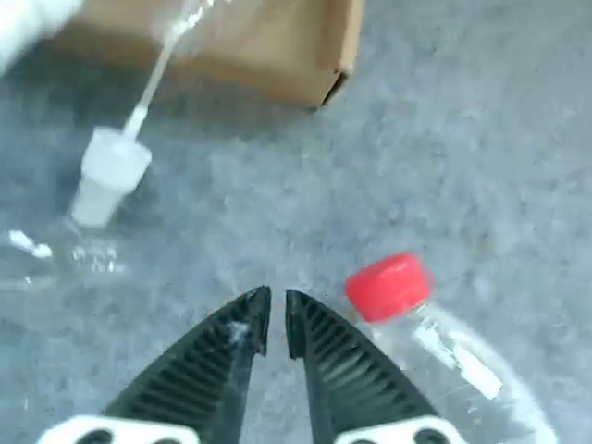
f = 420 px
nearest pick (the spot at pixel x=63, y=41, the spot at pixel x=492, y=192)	the spot at pixel x=63, y=41
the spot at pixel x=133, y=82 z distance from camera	195 mm
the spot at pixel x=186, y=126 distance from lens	195 mm
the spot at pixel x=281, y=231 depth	195 mm
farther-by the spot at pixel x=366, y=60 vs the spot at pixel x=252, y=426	39 mm
